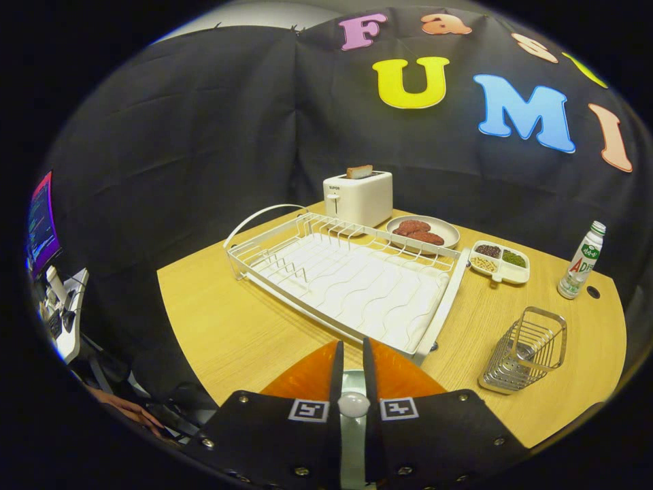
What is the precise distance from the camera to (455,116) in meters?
0.517

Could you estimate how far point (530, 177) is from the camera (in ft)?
1.418

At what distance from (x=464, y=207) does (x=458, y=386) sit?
0.659m

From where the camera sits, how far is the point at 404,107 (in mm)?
615

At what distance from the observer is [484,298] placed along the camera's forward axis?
1.002ft

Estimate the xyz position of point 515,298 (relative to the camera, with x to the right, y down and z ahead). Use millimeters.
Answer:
(337, 108, 282)

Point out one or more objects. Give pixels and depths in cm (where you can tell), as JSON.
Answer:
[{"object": "orange plate", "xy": [308, 373], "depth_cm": 9.5}, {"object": "white toaster", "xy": [358, 197], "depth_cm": 51.4}, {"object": "pale wood-grain desk", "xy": [234, 327], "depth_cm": 33.1}, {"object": "silver wire basket", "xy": [524, 350]}, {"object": "white wire dish rack", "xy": [349, 280]}]

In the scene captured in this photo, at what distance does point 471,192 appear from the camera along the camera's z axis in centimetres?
60.5

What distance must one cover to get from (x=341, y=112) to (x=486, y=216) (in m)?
0.724

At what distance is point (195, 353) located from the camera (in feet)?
0.910

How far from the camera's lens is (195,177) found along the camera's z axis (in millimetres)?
741

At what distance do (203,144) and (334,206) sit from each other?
647 mm

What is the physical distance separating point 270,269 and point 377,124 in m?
0.695

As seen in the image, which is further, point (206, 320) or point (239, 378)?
point (206, 320)

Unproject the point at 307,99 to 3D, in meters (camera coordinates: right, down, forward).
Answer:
(-0.118, -0.765, 0.809)

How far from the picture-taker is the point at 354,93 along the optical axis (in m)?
0.691

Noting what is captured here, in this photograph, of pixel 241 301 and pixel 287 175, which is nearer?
pixel 241 301
